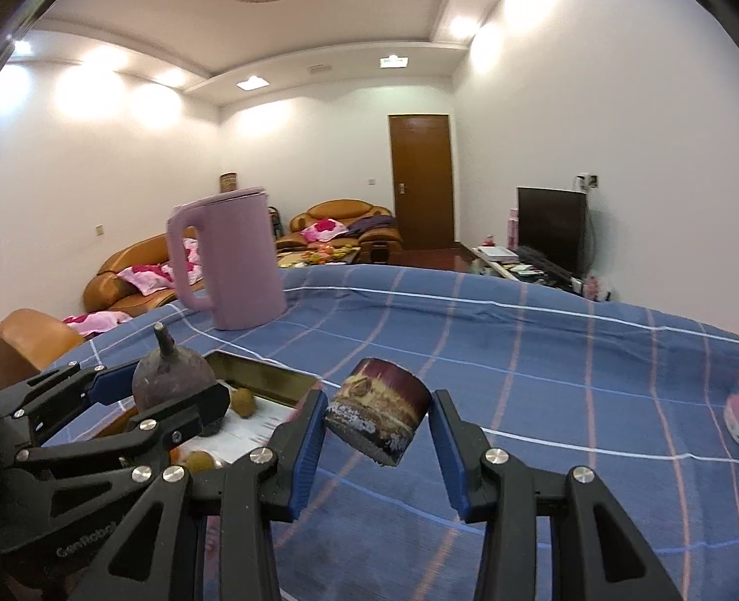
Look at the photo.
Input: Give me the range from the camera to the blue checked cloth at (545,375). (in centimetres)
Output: roughly 27.1 centimetres
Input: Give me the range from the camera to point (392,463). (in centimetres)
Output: roughly 9.7 centimetres
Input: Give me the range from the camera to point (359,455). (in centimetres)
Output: roughly 20.7 centimetres
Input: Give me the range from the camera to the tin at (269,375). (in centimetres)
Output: roughly 26.3 centimetres
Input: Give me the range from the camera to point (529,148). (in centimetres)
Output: roughly 184.8 centimetres
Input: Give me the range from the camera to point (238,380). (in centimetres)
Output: roughly 29.1 centimetres
